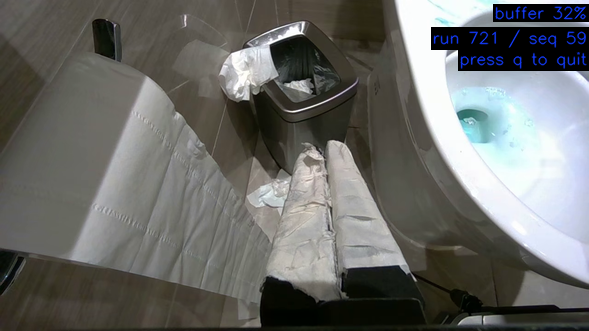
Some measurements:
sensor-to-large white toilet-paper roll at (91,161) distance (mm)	143
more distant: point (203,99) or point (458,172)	point (203,99)
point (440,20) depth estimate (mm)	472
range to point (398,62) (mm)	472
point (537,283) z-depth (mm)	714
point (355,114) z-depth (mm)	937
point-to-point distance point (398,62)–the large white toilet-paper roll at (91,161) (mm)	450
